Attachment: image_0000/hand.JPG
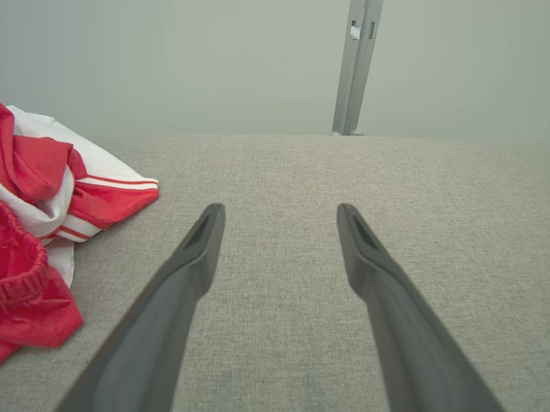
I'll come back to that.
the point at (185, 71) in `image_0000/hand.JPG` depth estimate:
645 millimeters
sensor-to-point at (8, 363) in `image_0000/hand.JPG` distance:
164 millimeters
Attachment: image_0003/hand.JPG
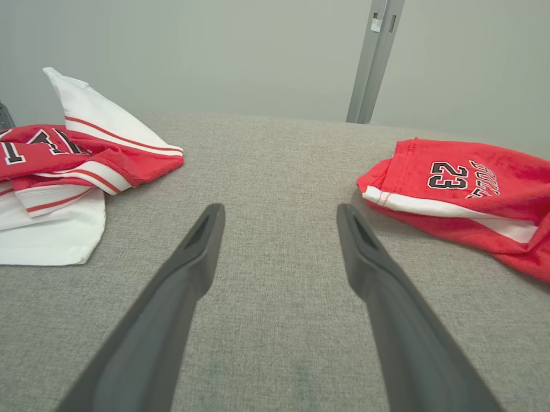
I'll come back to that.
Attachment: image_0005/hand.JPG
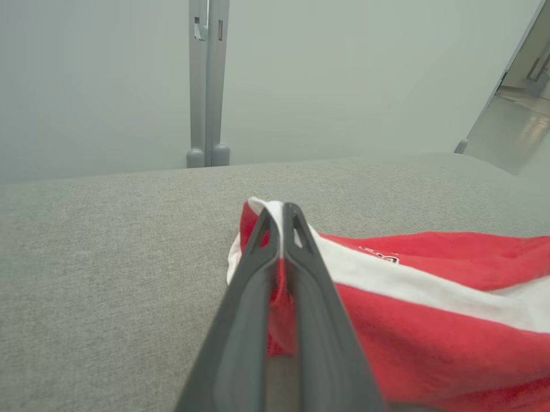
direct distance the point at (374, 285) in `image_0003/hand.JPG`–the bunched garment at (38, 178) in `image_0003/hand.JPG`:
274 millimeters
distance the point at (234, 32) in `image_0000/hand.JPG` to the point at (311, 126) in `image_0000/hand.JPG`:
293 millimeters
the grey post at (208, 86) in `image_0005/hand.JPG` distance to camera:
574 millimeters
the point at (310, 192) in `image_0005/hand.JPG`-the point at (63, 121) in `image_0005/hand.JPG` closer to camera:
The point at (310, 192) in `image_0005/hand.JPG`
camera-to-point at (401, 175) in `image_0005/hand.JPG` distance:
412 millimeters
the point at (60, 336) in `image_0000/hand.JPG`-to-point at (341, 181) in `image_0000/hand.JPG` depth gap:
145 millimeters
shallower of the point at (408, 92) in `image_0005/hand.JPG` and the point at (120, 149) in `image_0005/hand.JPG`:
The point at (120, 149) in `image_0005/hand.JPG`
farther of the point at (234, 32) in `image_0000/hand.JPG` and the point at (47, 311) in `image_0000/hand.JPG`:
The point at (234, 32) in `image_0000/hand.JPG`
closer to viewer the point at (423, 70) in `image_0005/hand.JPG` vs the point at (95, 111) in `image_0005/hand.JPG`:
The point at (95, 111) in `image_0005/hand.JPG`
